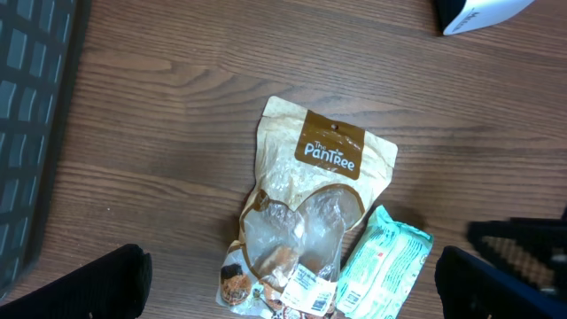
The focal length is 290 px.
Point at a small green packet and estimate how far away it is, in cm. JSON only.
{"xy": [386, 260], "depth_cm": 30.3}
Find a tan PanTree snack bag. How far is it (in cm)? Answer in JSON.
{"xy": [325, 162], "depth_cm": 28.6}
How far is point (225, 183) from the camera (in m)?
0.311
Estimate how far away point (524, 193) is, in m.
0.342
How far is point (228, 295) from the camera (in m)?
0.273
